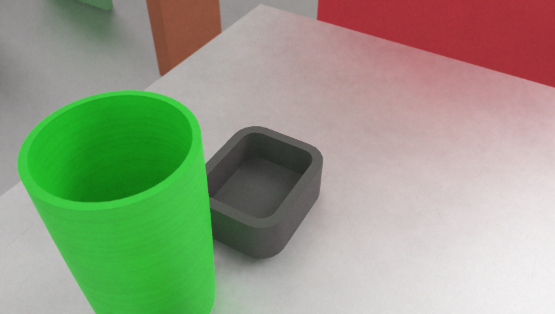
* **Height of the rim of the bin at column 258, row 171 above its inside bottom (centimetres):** 3
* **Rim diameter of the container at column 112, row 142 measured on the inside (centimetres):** 8
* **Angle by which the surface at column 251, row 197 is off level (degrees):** 0
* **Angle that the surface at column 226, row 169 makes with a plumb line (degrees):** 0
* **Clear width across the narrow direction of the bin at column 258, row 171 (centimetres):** 6
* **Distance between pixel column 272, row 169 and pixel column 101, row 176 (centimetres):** 16
